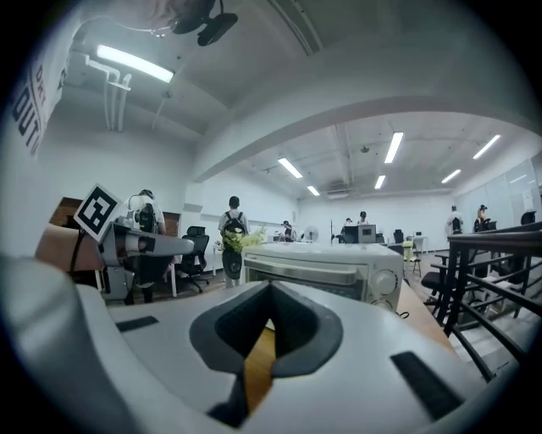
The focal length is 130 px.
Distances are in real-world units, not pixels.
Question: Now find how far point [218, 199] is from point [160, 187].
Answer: 147.0 cm

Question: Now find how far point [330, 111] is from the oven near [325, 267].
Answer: 135.3 cm

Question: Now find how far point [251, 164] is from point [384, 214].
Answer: 595.8 cm

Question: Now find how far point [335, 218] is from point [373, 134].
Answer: 402.0 cm

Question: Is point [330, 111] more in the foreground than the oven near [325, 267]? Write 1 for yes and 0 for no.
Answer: 0

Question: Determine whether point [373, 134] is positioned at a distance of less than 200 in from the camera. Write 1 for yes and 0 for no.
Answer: 1

